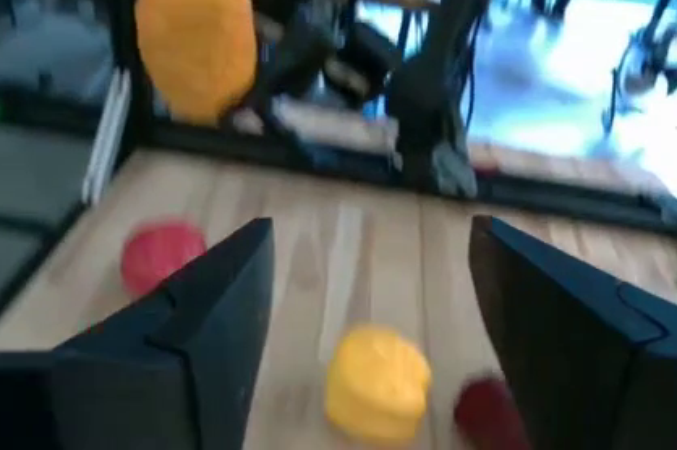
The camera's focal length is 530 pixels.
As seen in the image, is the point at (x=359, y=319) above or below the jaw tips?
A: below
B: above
A: below
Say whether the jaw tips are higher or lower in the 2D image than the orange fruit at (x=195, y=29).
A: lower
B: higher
A: lower
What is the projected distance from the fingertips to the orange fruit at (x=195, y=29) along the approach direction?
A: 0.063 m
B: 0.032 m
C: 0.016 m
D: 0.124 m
D: 0.124 m
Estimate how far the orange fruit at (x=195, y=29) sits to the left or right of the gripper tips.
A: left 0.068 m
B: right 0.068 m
A: left 0.068 m
